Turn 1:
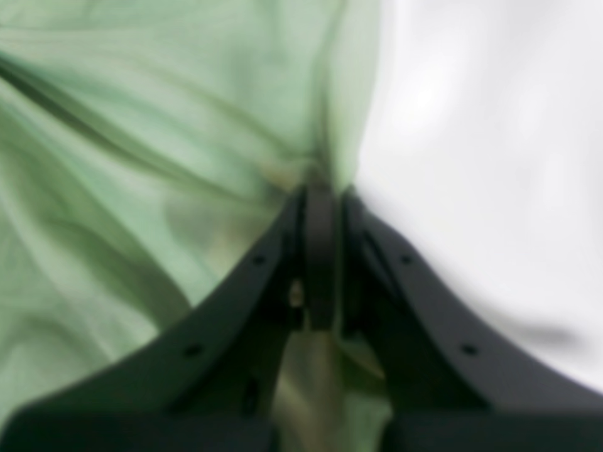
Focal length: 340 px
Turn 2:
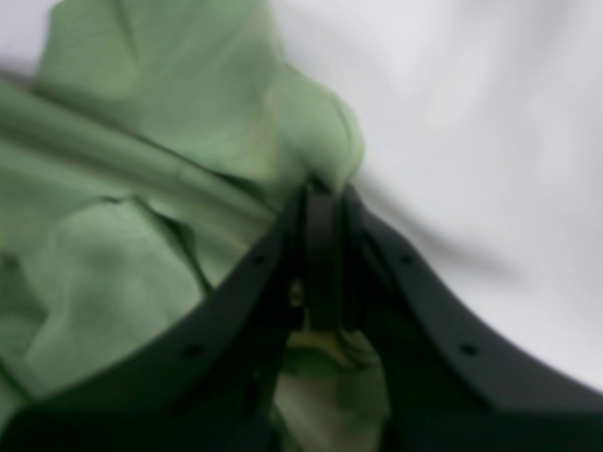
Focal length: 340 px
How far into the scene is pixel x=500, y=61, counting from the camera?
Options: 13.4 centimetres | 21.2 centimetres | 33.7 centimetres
13.4 centimetres
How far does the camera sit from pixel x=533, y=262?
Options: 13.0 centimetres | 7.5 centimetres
13.0 centimetres
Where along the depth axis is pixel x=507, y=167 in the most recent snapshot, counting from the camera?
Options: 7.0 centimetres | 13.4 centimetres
13.4 centimetres
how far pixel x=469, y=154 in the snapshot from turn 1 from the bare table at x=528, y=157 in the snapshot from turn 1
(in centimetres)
1.7 centimetres
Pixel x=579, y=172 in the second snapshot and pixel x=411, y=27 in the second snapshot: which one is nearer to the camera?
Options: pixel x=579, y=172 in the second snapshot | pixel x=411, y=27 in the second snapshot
pixel x=579, y=172 in the second snapshot
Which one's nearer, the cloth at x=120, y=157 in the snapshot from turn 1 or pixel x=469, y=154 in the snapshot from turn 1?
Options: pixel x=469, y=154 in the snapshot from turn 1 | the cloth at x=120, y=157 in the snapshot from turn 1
pixel x=469, y=154 in the snapshot from turn 1
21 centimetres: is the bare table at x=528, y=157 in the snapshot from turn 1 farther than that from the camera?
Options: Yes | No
No
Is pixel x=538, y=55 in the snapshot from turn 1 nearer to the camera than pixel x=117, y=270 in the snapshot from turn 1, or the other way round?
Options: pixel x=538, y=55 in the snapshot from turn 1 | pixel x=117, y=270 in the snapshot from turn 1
pixel x=538, y=55 in the snapshot from turn 1
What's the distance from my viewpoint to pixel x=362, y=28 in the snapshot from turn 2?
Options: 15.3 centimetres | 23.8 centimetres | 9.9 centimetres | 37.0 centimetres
15.3 centimetres
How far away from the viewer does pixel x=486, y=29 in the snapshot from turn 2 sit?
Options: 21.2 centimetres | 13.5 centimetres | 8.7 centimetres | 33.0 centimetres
13.5 centimetres
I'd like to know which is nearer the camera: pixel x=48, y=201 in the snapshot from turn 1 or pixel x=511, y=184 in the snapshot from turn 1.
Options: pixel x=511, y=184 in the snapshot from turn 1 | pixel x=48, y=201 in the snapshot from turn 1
pixel x=511, y=184 in the snapshot from turn 1
